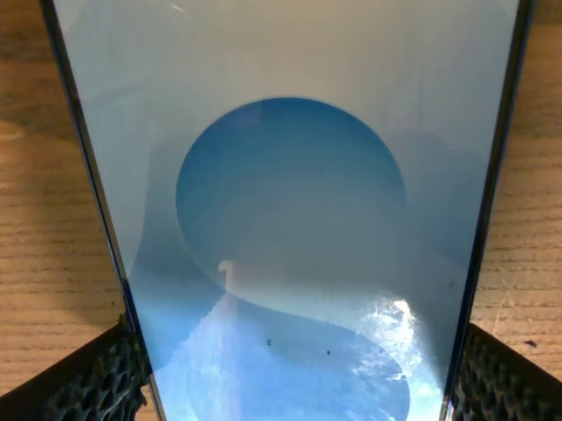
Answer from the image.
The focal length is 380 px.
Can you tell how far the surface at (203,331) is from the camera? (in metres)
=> 0.093 m
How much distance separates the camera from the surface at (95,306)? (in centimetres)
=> 9.6 cm
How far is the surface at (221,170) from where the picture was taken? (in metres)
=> 0.077 m
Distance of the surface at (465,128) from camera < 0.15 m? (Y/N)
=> Y
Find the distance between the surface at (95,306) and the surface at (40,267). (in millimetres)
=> 16 mm
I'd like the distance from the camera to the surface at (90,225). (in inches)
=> 3.4 in
